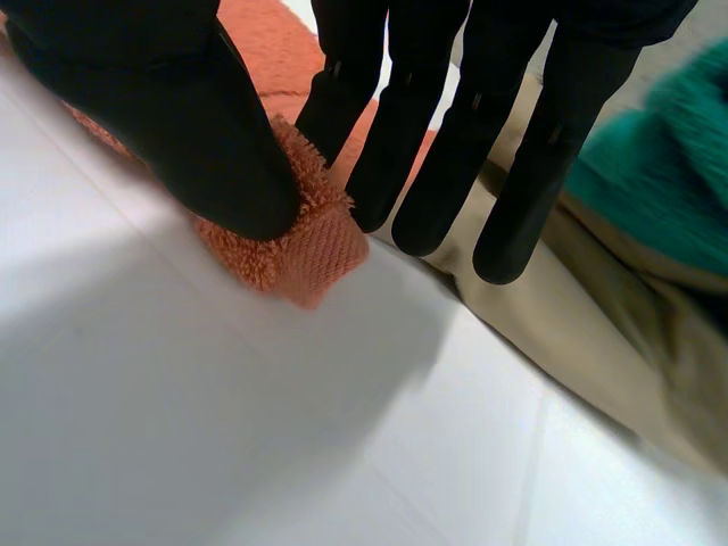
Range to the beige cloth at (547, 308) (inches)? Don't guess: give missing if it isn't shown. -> 7.4 inches
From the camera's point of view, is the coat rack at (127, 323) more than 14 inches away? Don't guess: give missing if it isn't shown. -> missing
